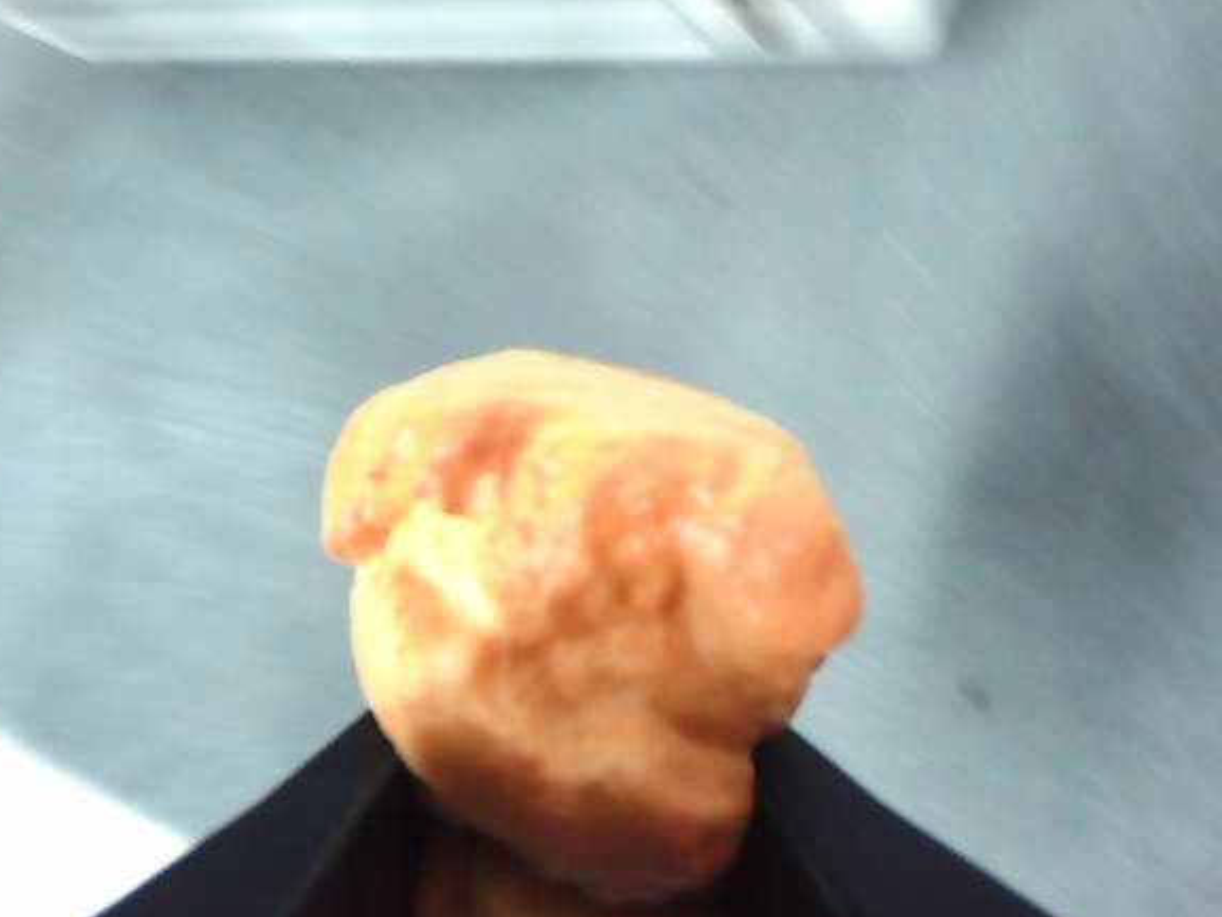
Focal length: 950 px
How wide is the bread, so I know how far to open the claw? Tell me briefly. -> To grasp the bread, the gripper must open about 49 mm.
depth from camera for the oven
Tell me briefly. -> Along the camera's viewing axis, the oven is 312 mm out.
